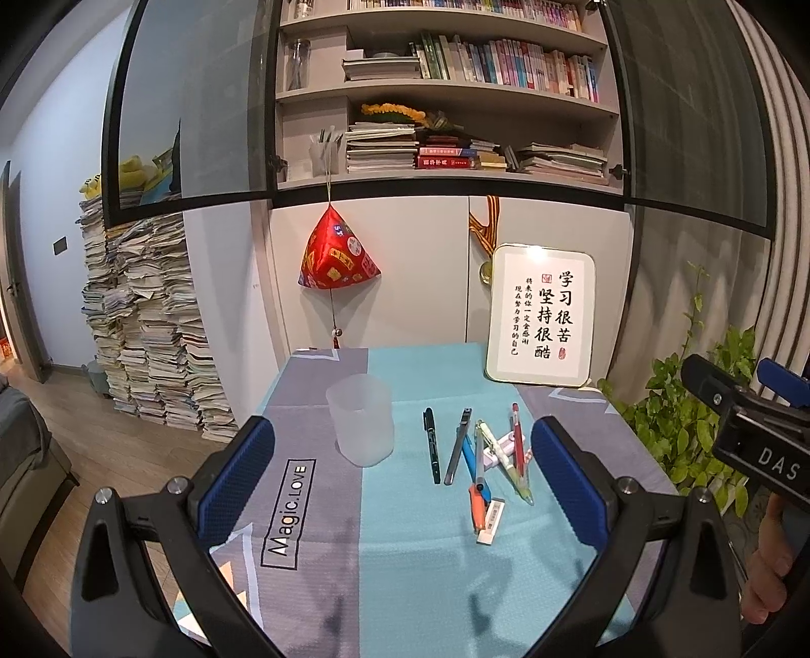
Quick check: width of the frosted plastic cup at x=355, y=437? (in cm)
6.9
